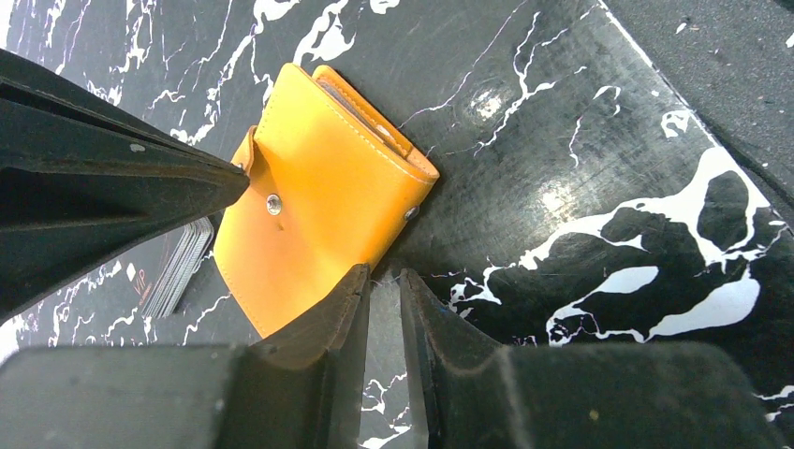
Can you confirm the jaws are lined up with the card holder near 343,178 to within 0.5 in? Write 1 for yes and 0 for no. 0
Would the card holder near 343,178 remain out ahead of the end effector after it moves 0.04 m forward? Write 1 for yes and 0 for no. 0
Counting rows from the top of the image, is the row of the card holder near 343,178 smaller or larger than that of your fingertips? smaller
